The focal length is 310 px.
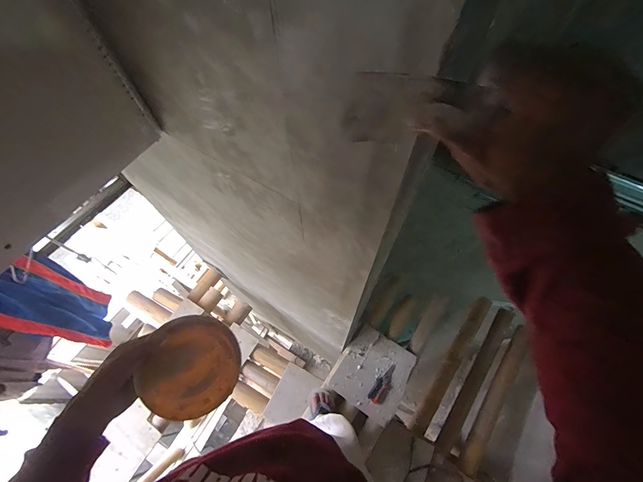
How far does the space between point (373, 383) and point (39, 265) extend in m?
1.694

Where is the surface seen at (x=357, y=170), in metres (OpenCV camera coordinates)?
(0.038, -0.075, 0.332)

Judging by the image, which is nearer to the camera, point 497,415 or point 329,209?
point 329,209

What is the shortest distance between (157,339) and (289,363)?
1101 millimetres

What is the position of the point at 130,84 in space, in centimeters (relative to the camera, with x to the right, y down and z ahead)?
(-29.0, -23.8, 46.7)

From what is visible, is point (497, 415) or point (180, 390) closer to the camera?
point (180, 390)

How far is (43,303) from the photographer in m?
1.505

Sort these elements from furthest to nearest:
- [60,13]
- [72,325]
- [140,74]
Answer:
1. [72,325]
2. [140,74]
3. [60,13]

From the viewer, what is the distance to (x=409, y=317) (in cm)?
152.2

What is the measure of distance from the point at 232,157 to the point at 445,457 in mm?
1777

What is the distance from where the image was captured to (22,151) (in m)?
0.385

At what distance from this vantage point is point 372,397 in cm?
136.9

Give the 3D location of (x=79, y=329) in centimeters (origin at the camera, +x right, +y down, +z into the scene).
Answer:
(-134.3, 48.9, 171.2)

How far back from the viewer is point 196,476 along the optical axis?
335mm

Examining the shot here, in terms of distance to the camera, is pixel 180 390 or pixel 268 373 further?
pixel 268 373

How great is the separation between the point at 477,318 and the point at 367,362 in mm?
738

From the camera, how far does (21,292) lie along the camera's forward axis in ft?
4.560

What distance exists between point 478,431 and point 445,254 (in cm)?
90.3

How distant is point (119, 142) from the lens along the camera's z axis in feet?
1.617

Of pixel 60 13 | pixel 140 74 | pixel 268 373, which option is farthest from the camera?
pixel 268 373

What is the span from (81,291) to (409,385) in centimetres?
200.4

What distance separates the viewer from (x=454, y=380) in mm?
1699

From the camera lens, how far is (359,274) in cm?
55.2
